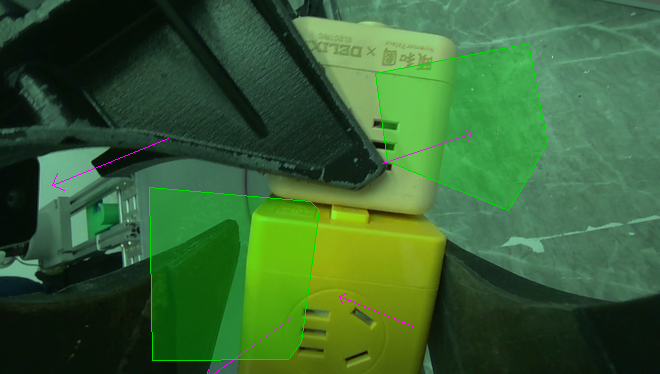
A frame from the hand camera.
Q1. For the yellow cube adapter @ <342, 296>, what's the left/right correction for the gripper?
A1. Right by 0.008 m.

